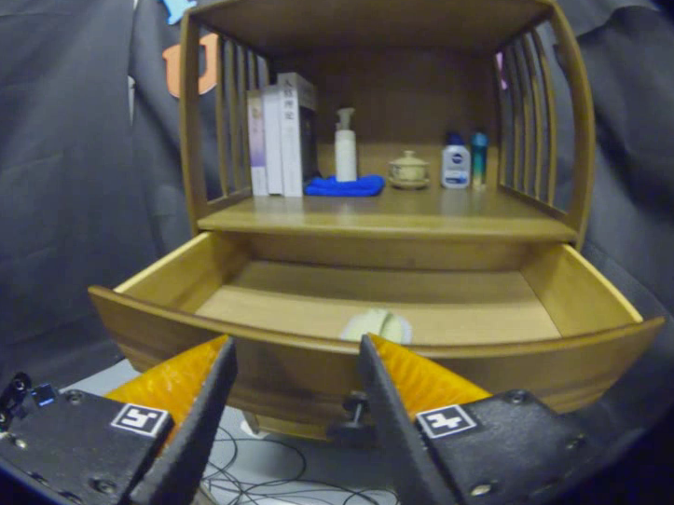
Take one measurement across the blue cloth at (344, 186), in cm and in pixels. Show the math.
True size ≈ 14.6 cm
Edges: (306, 188), (383, 184)
Apparent size = √((383 − 306)² + (188 − 184)²) = 77 px
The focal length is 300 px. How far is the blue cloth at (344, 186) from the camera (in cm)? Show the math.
Distance = focal length × true size / apparent size = 300 × 14.6 / 77 = 56.9 cm
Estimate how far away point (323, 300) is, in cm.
40.2
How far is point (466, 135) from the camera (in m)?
0.578
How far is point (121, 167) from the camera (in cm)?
96.9
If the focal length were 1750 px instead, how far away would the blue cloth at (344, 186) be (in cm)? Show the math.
Distance = focal length × true size / apparent size = 1750 × 14.6 / 77 = 331.8 cm
